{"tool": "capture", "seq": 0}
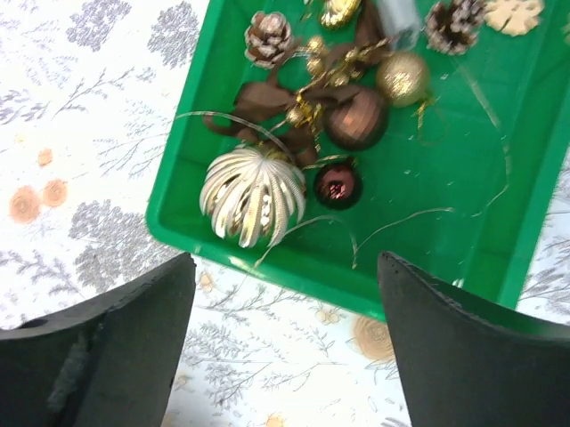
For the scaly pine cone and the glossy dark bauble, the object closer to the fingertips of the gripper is the glossy dark bauble.
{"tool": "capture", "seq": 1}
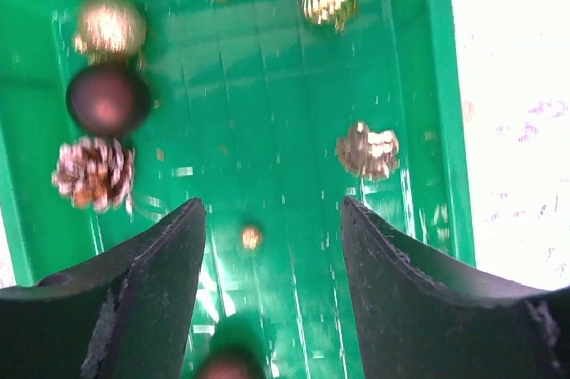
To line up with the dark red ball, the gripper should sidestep left.
